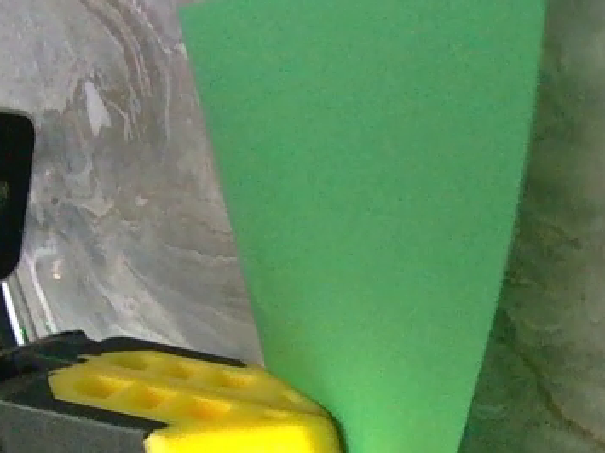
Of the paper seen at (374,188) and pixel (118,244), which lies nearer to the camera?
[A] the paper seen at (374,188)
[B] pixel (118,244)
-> A
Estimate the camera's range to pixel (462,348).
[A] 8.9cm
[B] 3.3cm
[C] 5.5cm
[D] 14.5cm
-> A
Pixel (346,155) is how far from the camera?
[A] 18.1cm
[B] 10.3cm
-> B
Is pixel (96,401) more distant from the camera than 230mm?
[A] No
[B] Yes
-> A
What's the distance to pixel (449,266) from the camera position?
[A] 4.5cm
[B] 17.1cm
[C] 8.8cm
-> C
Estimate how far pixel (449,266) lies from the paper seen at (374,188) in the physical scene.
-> 1.8cm.
